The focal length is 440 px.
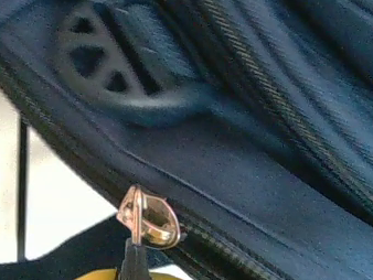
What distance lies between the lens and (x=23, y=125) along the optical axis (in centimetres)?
15.5

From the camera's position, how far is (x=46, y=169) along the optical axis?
6.19 inches

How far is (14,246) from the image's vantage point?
0.480ft

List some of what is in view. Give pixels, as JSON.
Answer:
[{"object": "metal slider", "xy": [152, 218]}]

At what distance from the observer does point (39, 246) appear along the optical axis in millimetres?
152

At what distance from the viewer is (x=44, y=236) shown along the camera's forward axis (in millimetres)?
153
